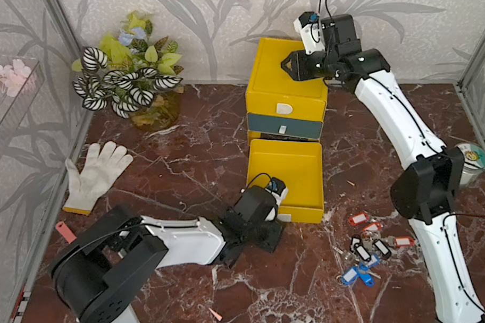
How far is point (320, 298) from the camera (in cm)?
82.7
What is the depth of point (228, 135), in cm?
110.6
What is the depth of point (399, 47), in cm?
118.2
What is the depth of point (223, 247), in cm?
65.6
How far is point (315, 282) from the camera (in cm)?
84.9
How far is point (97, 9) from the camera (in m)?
1.067
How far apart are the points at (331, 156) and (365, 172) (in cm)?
9.5
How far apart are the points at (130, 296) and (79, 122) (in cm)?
84.2
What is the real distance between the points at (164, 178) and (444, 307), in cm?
68.4
